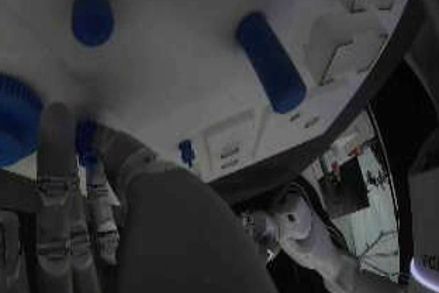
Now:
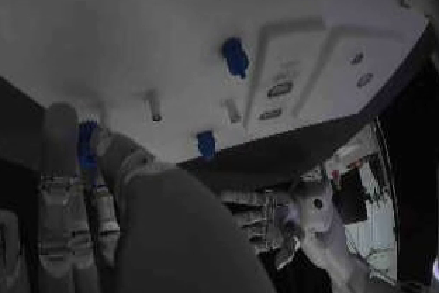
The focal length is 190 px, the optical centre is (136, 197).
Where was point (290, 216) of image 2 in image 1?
[267, 230]
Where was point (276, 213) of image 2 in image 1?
[254, 229]
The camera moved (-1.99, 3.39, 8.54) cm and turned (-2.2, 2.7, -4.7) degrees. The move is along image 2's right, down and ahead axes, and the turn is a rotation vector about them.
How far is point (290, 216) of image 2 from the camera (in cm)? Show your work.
Match in image 1: (267, 230)
Lens distortion: too large to triangulate
Depth by eye ≈ 30.4 cm
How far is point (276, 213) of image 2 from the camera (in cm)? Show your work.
Match in image 1: (254, 229)
Lens distortion: too large to triangulate
Depth by eye ≈ 31.0 cm
